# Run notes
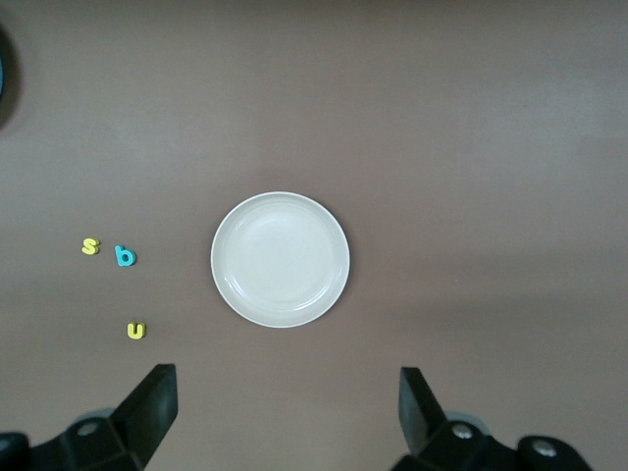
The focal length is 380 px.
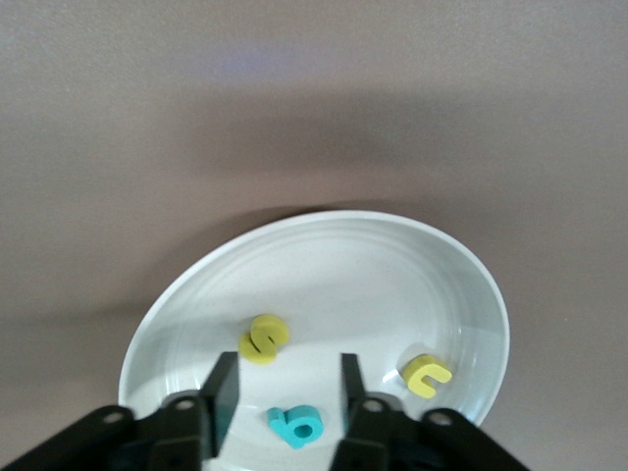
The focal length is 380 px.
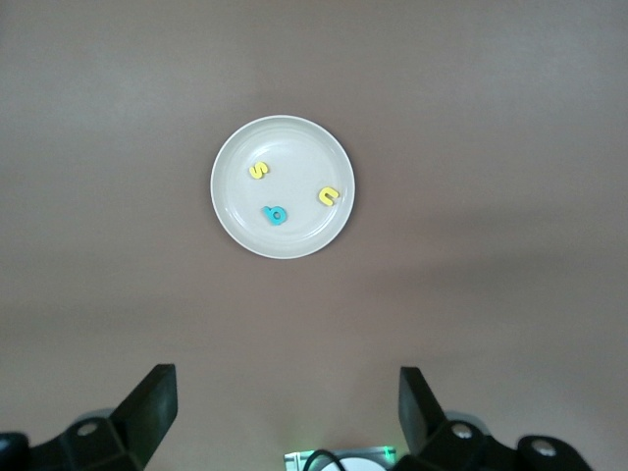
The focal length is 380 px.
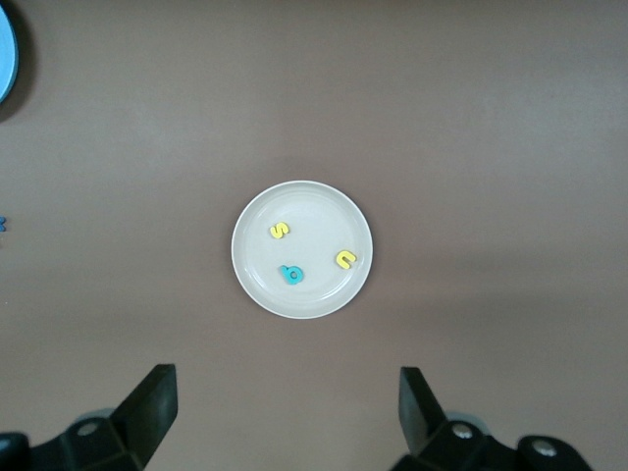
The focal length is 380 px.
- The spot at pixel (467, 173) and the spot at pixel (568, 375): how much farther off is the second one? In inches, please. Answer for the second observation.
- approximately 2.8 in
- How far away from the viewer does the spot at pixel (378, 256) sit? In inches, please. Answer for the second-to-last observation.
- approximately 22.6 in
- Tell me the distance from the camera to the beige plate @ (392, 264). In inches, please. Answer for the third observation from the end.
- approximately 7.5 in
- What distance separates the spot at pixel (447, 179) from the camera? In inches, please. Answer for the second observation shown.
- approximately 7.5 in
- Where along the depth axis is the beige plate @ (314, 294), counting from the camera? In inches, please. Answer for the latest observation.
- approximately 22.1 in
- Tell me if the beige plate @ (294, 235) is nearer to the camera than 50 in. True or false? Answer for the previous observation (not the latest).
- true
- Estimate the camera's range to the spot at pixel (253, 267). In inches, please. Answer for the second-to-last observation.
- approximately 22.8 in
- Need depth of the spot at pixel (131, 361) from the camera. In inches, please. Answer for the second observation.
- approximately 6.5 in
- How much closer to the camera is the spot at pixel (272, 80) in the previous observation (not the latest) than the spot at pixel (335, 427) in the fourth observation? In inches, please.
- 3.4 in
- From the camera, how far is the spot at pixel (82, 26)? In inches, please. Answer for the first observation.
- approximately 20.9 in
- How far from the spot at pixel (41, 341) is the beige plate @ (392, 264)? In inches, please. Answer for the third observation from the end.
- approximately 6.9 in
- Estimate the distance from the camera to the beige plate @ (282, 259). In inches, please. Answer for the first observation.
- approximately 22.1 in
